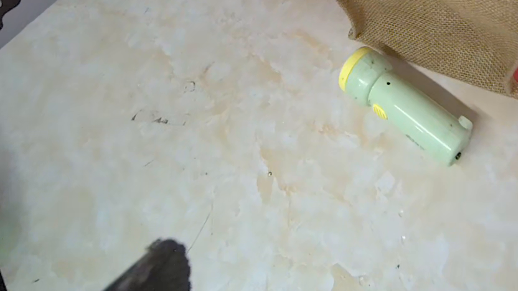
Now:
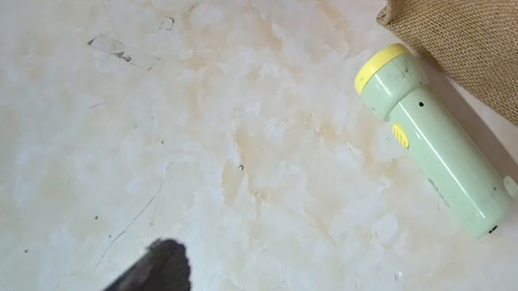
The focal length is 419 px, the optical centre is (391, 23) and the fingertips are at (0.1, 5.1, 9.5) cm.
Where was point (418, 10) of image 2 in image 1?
[375, 20]
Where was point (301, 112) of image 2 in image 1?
[306, 120]
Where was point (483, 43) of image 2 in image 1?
[423, 27]
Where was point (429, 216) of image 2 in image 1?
[416, 164]
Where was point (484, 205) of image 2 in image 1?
[446, 139]
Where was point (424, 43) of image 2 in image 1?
[386, 42]
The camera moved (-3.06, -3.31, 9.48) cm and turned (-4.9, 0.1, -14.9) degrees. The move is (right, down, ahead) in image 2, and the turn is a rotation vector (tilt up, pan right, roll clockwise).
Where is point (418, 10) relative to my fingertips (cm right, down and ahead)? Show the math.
Same point in image 1: (375, 20)
Lens distortion: small
Without the rotation = (375, 20) rotated by (4.9, -0.1, 14.9) degrees = (380, -20)
Shift in x = 380 - 418 = -38 px
Pixels from centre = 380 - 391 = -11 px
Depth = (focal length * move right - pixels from centre * move ahead) / shift = (419 * (-3.06) - (-11) * 9.48) / (-38) = (-1282.14 - (-104.28)) / (-38) = -1177.86 / (-38) = 31.0 cm
Right of the camera = (x - centre x) * depth / focal length = (418 - 391) * 31.0 / 419 = 2.0 cm
Down from the camera = (y - centre y) * depth / focal length = (10 - 23) * 31.0 / 419 = -1.0 cm
From the fingertips = (right, down, depth) - fingertips = (2.0, -1.0, 31.0) - (0.1, 5.1, 9.5) = (1.9, -6.1, 21.5) cm
Would the fingertips close on that exact spot? no
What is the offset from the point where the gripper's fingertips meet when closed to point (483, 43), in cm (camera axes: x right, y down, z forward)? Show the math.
Same point in image 1: (423, 27)
Lens distortion: small
Without the rotation = (423, 27) rotated by (4.9, -0.1, 14.9) degrees = (425, 0)
Shift in x = 425 - 483 = -58 px
Pixels from centre = 425 - 391 = 34 px
Depth = (focal length * move right - pixels from centre * move ahead) / shift = (419 * (-3.06) - 34 * 9.48) / (-58) = (-1282.14 - 322.32) / (-58) = -1604.46 / (-58) = 27.7 cm
Right of the camera = (x - centre x) * depth / focal length = (483 - 391) * 27.7 / 419 = 6.1 cm
Down from the camera = (y - centre y) * depth / focal length = (43 - 23) * 27.7 / 419 = 1.3 cm
From the fingertips = (right, down, depth) - fingertips = (6.1, 1.3, 27.7) - (0.1, 5.1, 9.5) = (6.0, -3.8, 18.2) cm
Would the fingertips close on that exact spot? no
